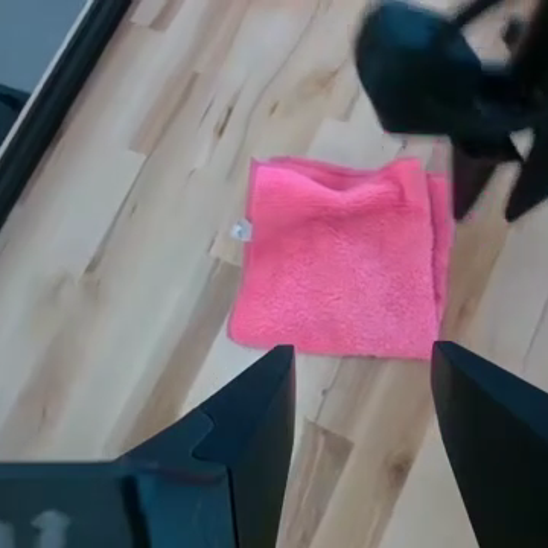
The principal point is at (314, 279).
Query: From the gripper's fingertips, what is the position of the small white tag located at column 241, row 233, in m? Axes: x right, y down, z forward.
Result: -0.070, -0.056, 0.294
